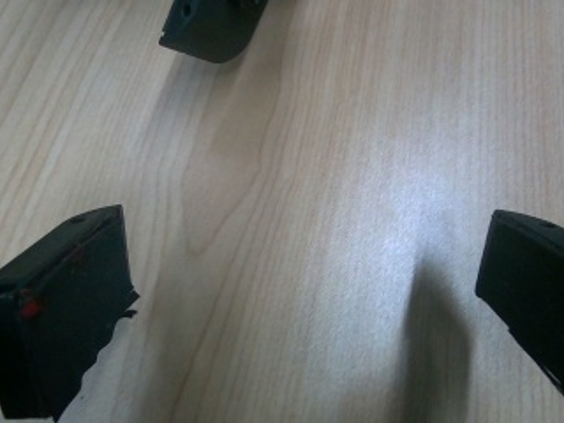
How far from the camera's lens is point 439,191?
0.120 metres

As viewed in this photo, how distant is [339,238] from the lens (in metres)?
0.113

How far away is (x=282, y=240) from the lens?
112 millimetres

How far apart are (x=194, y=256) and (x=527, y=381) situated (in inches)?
3.75

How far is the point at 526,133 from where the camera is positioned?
0.128 meters

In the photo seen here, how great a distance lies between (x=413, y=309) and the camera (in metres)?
0.107

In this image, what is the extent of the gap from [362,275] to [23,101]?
0.125 metres

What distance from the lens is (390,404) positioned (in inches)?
3.87

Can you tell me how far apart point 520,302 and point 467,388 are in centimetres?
3.4

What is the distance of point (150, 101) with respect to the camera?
128 millimetres

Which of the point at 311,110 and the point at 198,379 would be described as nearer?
the point at 198,379

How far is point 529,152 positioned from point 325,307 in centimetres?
8.4

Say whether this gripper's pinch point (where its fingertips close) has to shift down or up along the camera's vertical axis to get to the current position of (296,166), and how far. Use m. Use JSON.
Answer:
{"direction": "up", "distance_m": 0.022}

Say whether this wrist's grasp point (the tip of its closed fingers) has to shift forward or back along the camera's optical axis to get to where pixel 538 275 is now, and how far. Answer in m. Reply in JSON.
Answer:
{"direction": "back", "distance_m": 0.039}

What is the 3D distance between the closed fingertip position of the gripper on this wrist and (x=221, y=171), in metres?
0.032

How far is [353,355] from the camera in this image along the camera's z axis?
0.102m

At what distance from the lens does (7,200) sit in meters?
0.114

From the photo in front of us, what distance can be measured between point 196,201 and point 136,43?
6.7 centimetres

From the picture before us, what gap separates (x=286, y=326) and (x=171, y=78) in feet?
0.299

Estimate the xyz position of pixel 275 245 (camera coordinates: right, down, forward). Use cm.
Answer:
(-0.2, 1.0, 11.2)

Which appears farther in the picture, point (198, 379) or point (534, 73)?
point (534, 73)

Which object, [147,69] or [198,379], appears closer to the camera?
[198,379]

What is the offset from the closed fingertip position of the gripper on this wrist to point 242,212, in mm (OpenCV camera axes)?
(-17, -7, 1)

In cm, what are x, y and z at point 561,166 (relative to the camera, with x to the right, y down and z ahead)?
(8.9, -1.4, 12.4)

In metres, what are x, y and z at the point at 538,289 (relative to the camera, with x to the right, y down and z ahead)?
(0.049, 0.015, 0.075)
